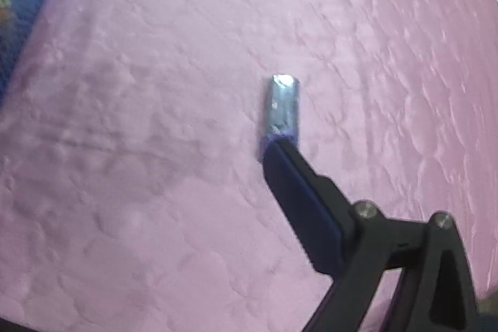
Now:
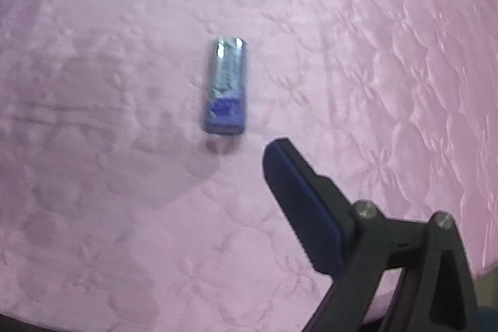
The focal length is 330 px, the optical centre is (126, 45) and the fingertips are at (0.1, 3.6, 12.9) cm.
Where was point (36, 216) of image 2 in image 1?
[95, 241]
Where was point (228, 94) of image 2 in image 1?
[284, 131]
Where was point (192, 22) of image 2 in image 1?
[246, 56]
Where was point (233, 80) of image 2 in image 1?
[289, 117]
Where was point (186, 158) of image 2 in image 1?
[244, 189]
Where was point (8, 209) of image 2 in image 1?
[66, 233]
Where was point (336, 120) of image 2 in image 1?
[373, 156]
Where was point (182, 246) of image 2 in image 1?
[235, 268]
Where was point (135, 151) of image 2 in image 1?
[195, 181]
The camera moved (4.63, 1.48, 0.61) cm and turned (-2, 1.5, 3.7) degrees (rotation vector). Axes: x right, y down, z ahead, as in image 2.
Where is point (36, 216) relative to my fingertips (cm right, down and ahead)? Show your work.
Match in image 1: (95, 241)
Lens distortion: too large to triangulate
Depth by eye ~ 20.9 cm
Right of the camera ~ -6.5 cm
Down from the camera ~ 12.4 cm
From the fingertips = (right, down, depth) - fingertips = (-6.5, 12.4, 20.9) - (0.1, 3.6, 12.9) = (-6.6, 8.8, 8.0) cm
Would closing now pinch that exact spot? no
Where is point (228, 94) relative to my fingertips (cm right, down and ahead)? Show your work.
Match in image 1: (284, 131)
Lens distortion: too large to triangulate
Depth by eye ~ 22.2 cm
Right of the camera ~ 7.1 cm
Down from the camera ~ 3.5 cm
From the fingertips = (right, down, depth) - fingertips = (7.1, 3.5, 22.2) - (0.1, 3.6, 12.9) = (7.0, -0.1, 9.3) cm
Would closing now pinch that exact spot? no
